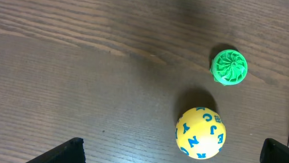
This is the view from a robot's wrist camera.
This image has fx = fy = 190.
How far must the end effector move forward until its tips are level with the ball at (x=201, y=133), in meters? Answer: approximately 0.098 m
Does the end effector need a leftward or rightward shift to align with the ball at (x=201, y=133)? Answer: right
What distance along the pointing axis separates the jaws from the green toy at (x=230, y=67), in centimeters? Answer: approximately 17.5 cm
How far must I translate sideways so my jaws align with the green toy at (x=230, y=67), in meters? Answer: right by 0.085 m
